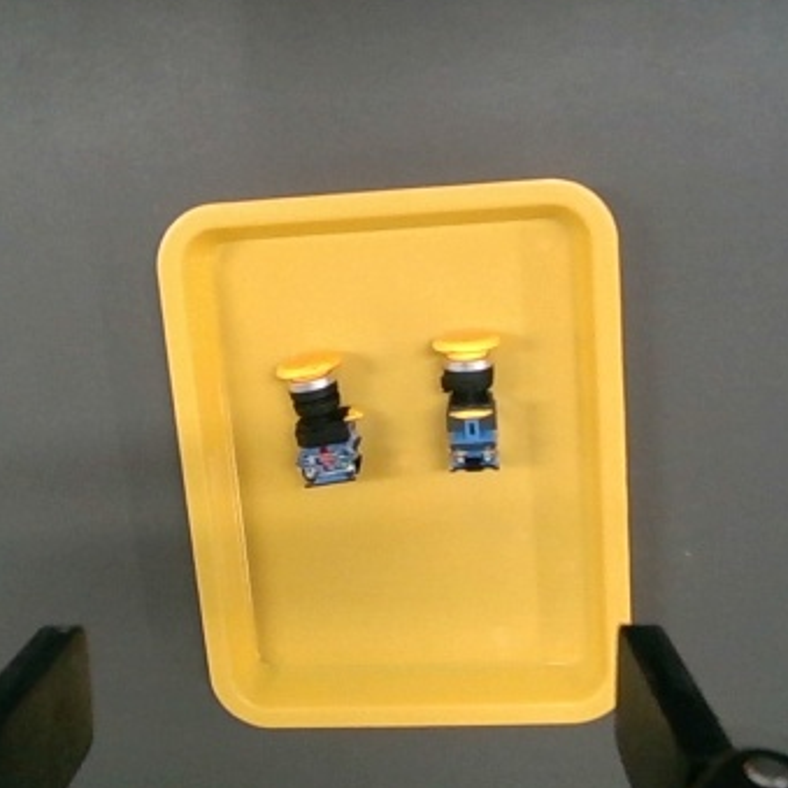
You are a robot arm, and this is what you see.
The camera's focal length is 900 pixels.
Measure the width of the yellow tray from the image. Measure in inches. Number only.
10.3

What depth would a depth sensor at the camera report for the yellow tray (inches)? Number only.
22.8

